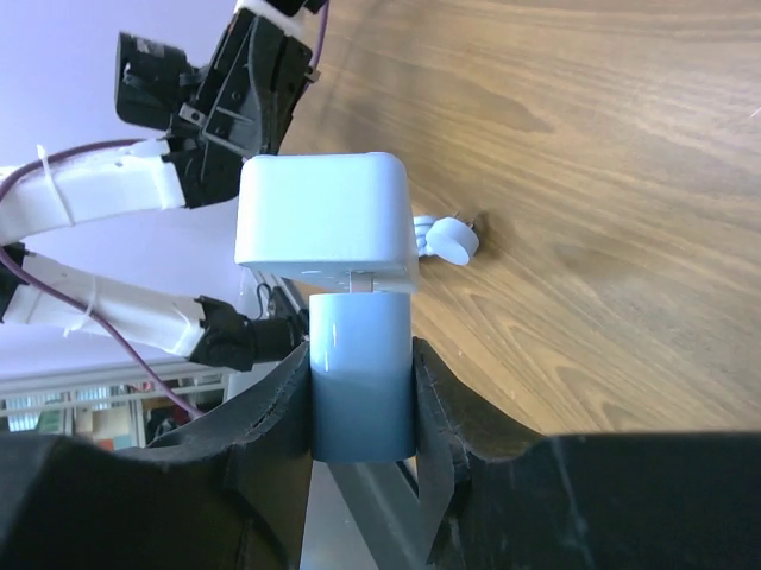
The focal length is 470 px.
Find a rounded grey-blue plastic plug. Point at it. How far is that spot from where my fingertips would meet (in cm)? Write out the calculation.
Where the fingertips would meet: at (366, 349), depth ≈ 14.9 cm
Rounded grey-blue plastic plug: at (360, 331), depth ≈ 11.6 cm
Ahead = object depth - fingertip depth = 11.6 - 14.9 = -3.3 cm
Right of the fingertips ≈ 0.0 cm
Down from the fingertips ≈ -0.8 cm
Total distance = √(ahead² + right² + down²) = √((-3.3)² + 0.0² + (-0.8)²) = 3.4 cm
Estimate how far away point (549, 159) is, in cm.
29.3
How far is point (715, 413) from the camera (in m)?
0.22
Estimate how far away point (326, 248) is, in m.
0.11
